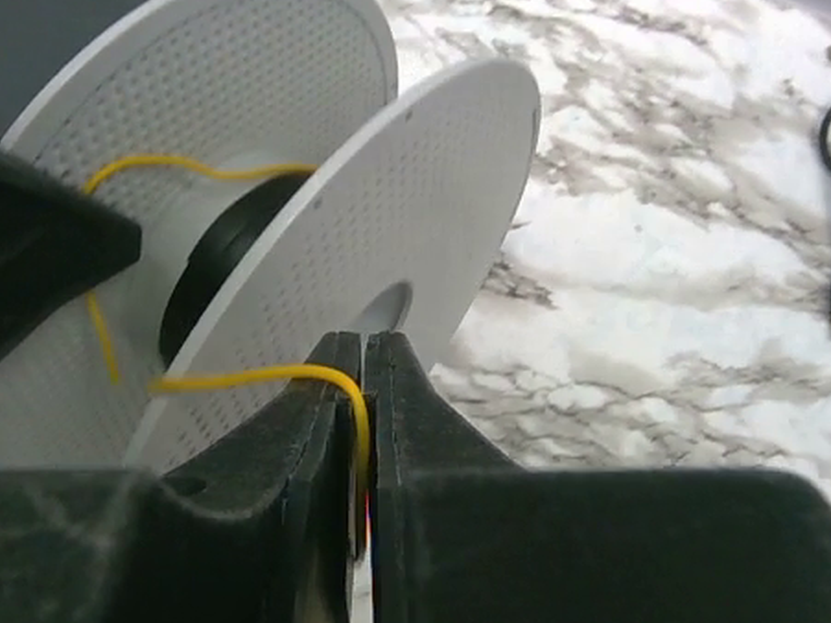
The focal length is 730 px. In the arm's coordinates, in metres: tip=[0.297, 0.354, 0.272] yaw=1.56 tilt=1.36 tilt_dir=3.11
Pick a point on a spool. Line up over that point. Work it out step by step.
Spool: pixel (354, 209)
Going straight down, the gripper lands at: (353, 526)
Error right in the image ~ -0.003 m
Error up in the image ~ 0.030 m
Image right, in the arm's axes = (cos(yaw), sin(yaw)) = (cos(1.56), sin(1.56)) = (0.011, 1.000)
Image up, in the arm's axes = (-sin(yaw), cos(yaw)) = (-1.000, 0.011)
Move = error right * image right + error up * image up = -0.003 * (0.011, 1.000) + 0.030 * (-1.000, 0.011) = (-0.030, -0.003) m
Goal = tip + move = (0.297, 0.354) + (-0.030, -0.003) = (0.267, 0.351) m
Distance to move = sqrt((-0.030)**2 + (-0.003)**2) = 0.030 m
Lined up before moving (within 0.02 m)? 0.030 >= 0.02, so no
